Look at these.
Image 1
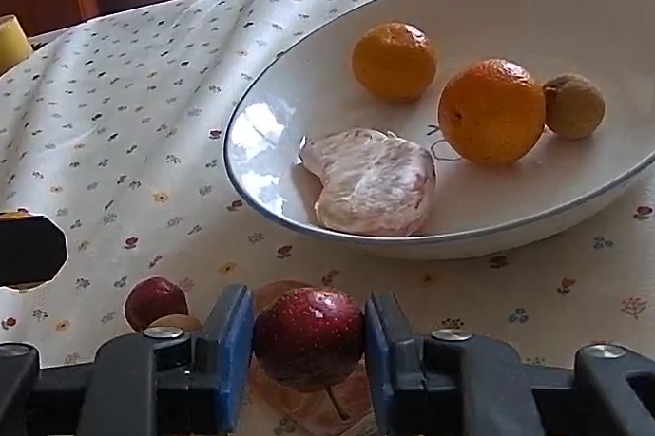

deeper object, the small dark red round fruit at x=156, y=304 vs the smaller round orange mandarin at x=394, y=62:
smaller round orange mandarin
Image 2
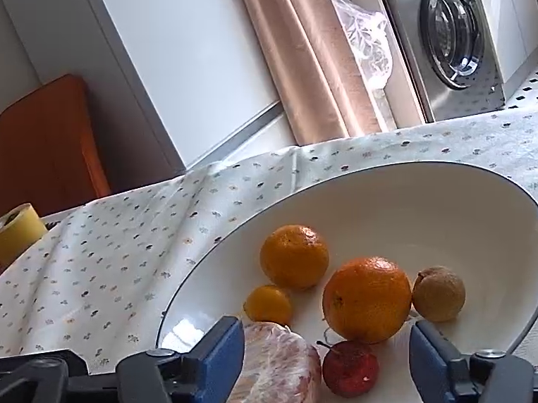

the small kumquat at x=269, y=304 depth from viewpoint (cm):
28.3
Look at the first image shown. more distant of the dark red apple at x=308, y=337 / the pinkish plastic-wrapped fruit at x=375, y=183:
pinkish plastic-wrapped fruit
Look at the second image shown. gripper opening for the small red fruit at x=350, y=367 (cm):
2.7
